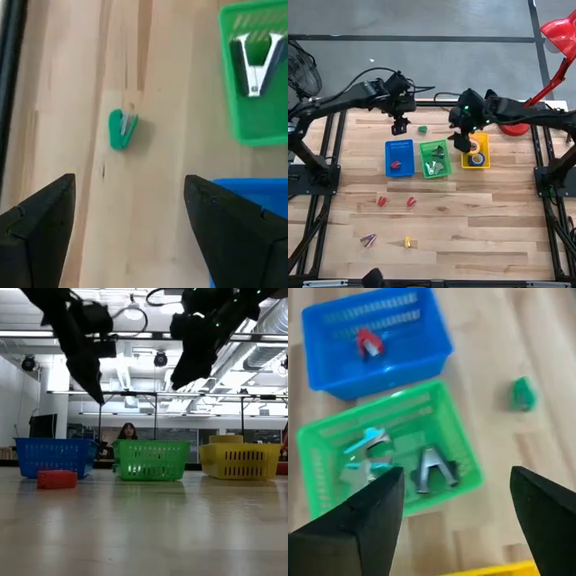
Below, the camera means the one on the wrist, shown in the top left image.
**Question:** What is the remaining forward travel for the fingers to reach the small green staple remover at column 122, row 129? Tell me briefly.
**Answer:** 14.4 centimeters more.

